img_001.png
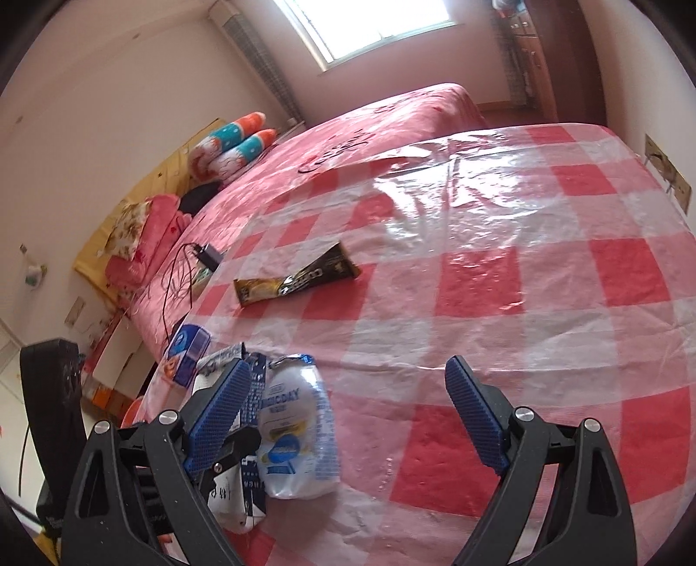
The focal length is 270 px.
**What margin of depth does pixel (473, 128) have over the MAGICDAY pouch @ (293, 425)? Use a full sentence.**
From the camera, pixel (473, 128) is more distant than the MAGICDAY pouch @ (293, 425) by 89.6 centimetres.

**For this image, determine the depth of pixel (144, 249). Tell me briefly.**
Looking through the camera, pixel (144, 249) is about 126.0 centimetres away.

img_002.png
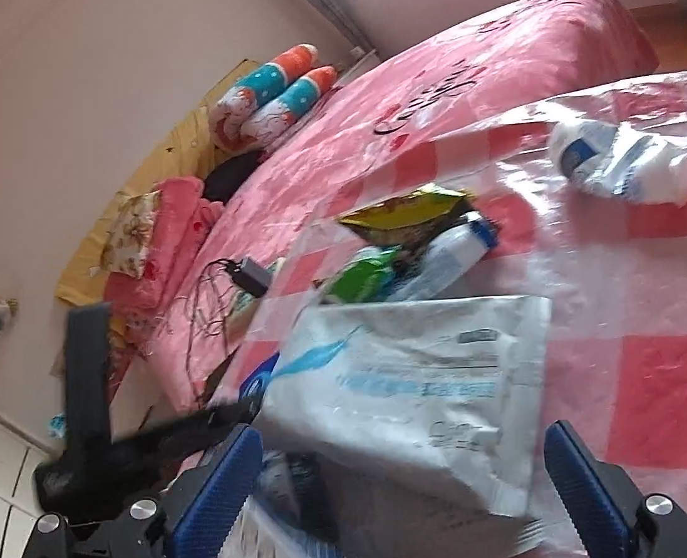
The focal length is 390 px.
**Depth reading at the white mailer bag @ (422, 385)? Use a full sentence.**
Looking through the camera, the white mailer bag @ (422, 385) is about 15.0 centimetres away.

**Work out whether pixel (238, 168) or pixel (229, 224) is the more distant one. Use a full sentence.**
Of pixel (238, 168) and pixel (229, 224), the more distant from the viewpoint is pixel (238, 168).

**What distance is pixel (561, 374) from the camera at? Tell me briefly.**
The camera sees pixel (561, 374) at a depth of 14.2 centimetres.

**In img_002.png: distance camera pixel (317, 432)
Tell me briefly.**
The depth of pixel (317, 432) is 15.6 centimetres.

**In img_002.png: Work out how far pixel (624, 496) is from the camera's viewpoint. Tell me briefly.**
The camera is separated from pixel (624, 496) by 5.8 centimetres.

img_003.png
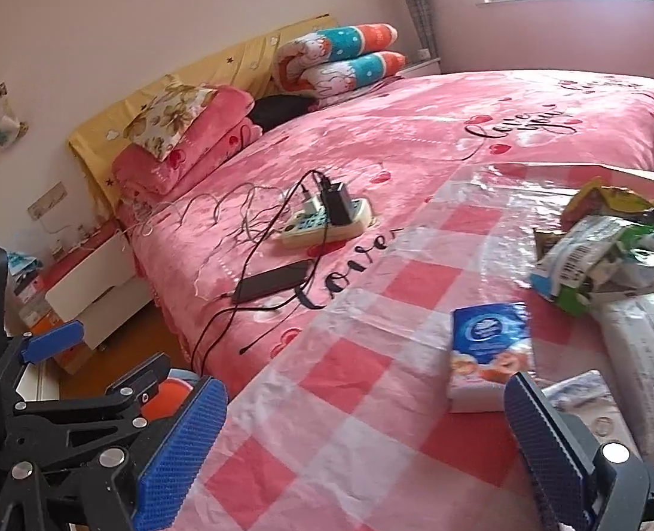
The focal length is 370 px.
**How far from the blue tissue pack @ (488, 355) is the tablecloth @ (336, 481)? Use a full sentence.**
Taking depth into account, the tablecloth @ (336, 481) and the blue tissue pack @ (488, 355) are 12.2 centimetres apart.

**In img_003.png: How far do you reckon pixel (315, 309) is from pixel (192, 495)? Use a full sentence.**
The actual distance between pixel (315, 309) and pixel (192, 495) is close to 30.8 centimetres.

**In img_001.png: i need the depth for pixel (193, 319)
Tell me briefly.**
In camera coordinates, pixel (193, 319) has a depth of 33.9 centimetres.

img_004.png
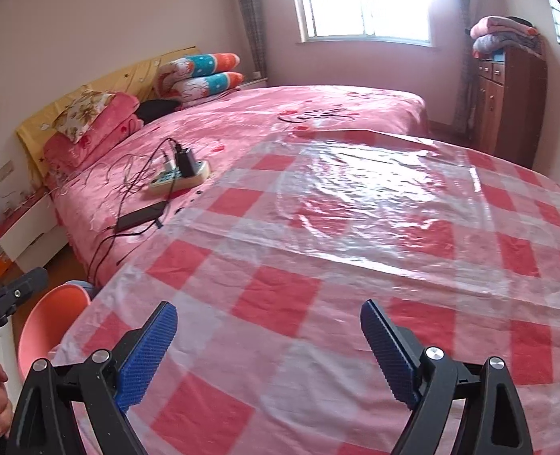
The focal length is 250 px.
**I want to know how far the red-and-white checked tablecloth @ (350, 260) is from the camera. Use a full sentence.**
The picture puts the red-and-white checked tablecloth @ (350, 260) at a depth of 20.4 centimetres.

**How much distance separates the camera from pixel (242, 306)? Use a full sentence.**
The distance between the camera and pixel (242, 306) comes out to 18.5 centimetres.

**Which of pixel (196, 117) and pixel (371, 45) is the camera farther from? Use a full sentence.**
Between pixel (196, 117) and pixel (371, 45), the greater distance from the camera belongs to pixel (371, 45).

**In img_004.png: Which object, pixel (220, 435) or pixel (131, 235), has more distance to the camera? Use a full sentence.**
Of pixel (220, 435) and pixel (131, 235), the camera is farther from pixel (131, 235).

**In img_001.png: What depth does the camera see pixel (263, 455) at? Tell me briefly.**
Looking through the camera, pixel (263, 455) is about 13.1 centimetres away.

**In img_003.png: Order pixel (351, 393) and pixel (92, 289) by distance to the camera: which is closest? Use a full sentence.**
Between pixel (351, 393) and pixel (92, 289), the one more in the foreground is pixel (351, 393).

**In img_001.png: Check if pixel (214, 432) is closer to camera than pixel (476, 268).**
Yes.

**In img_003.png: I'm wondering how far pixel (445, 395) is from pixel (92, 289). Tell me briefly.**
The estimated distance from pixel (445, 395) to pixel (92, 289) is 173.5 centimetres.

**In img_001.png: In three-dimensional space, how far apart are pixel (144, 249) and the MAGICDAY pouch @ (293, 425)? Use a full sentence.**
The MAGICDAY pouch @ (293, 425) lies at a distance from pixel (144, 249) of about 168.5 centimetres.

